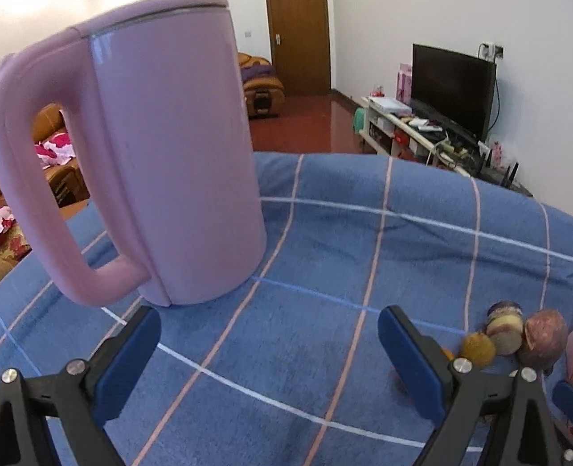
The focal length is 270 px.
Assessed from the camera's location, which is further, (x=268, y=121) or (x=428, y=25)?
(x=268, y=121)

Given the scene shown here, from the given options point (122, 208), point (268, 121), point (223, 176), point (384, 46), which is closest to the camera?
point (122, 208)

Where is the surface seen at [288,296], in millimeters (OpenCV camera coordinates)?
(2, 50, 210)

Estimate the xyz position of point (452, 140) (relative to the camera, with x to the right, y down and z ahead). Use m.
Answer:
(0.932, -0.510, 1.257)

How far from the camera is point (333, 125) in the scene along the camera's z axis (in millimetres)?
2812

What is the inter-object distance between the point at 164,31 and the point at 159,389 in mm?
212

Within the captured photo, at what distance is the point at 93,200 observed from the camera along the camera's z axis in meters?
0.138

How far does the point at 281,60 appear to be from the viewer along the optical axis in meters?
3.441

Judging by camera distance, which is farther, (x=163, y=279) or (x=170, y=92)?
(x=163, y=279)

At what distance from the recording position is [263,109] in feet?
9.476

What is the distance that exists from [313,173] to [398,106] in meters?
1.887

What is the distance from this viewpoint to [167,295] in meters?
0.196

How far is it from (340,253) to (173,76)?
188 millimetres

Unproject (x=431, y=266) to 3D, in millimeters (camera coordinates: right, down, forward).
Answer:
(124, 29, 209)

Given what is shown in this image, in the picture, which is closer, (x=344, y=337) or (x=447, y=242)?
(x=344, y=337)

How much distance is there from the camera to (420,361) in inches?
2.92

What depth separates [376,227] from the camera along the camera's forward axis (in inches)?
9.15

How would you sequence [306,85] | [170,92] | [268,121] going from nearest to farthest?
[170,92], [268,121], [306,85]

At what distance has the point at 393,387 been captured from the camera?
14.7 centimetres

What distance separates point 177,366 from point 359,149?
243.8 centimetres

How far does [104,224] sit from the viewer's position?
15.1cm

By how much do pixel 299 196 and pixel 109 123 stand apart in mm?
187

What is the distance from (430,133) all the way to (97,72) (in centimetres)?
167.0
